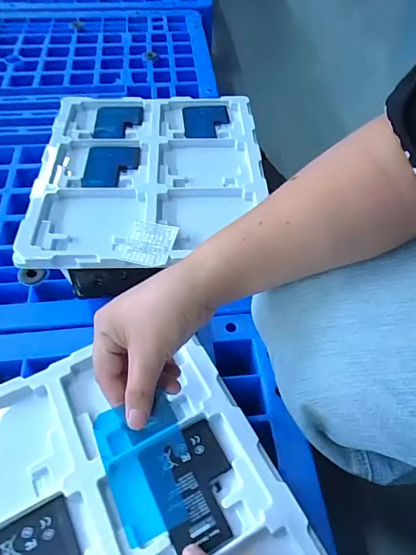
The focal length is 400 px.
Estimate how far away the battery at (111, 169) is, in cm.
51.8
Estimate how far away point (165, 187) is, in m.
0.51
